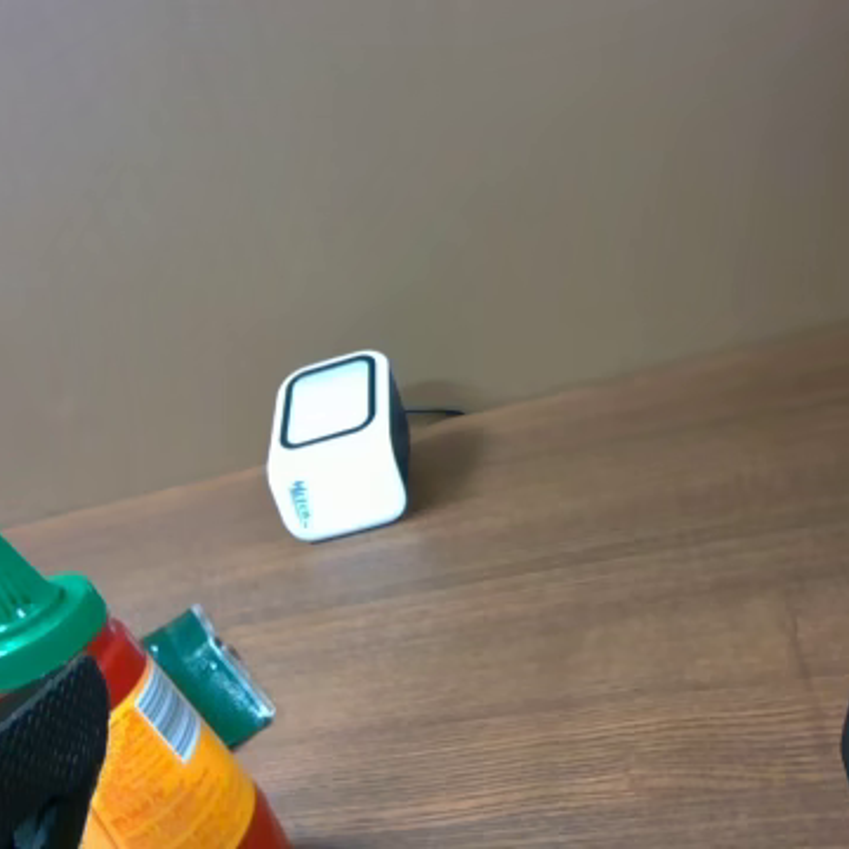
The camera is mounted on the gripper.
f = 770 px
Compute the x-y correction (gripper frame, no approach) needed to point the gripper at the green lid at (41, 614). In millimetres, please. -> To center the green lid at (41, 614) on the tool axis, the gripper moves 126 millimetres to the left and 70 millimetres down.
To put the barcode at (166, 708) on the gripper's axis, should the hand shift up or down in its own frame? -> In the gripper's own frame, pointing straight at the barcode at (166, 708) requires the gripper to move down.
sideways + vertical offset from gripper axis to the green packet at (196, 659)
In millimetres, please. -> The alignment correction needed for the green packet at (196, 659) in the tool frame is 162 millimetres to the left and 233 millimetres down.
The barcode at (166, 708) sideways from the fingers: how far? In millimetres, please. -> Roughly 103 millimetres to the left for the barcode at (166, 708).
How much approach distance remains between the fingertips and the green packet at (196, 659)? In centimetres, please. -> About 26.7 centimetres along the axis.
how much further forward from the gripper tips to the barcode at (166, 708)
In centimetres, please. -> Roughly 11.6 centimetres.
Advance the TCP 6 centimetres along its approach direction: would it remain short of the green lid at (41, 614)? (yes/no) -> Yes
